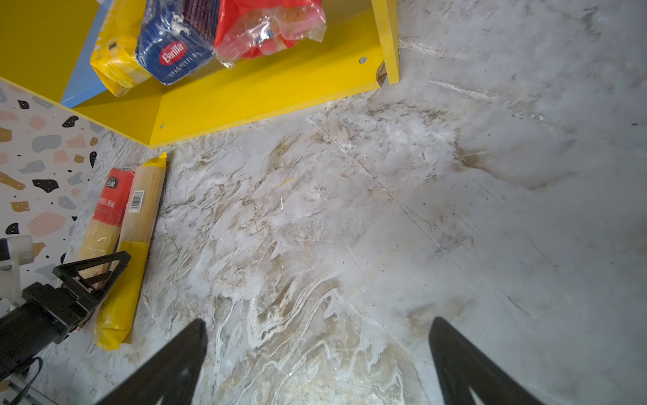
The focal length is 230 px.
Please find the distance between the yellow-ended pack at [122, 73] and the gripper's fingertips.
Answer: 277 mm.
does the tool need to go right to center on the red-ended pack at [261, 27]
Reply YES or NO.
Answer: NO.
Give the lateral move that would center the gripper on the Barilla pack at [178, 23].
Answer: Left: 97 mm.
